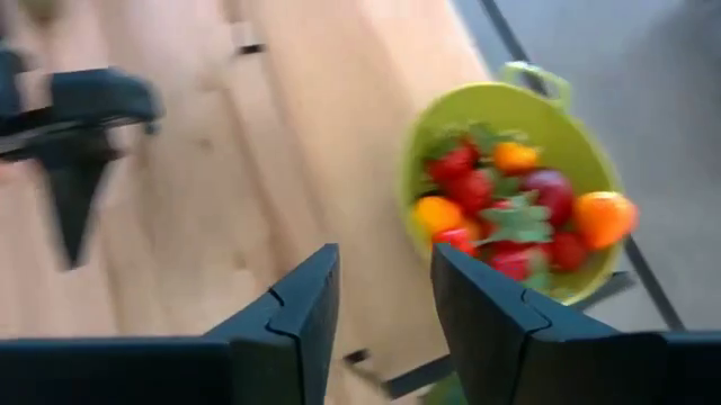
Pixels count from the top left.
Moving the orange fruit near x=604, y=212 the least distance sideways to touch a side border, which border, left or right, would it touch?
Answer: Right.
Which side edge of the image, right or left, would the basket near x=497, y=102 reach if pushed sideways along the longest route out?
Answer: Left.
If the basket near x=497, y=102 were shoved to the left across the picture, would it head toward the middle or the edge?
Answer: The middle.
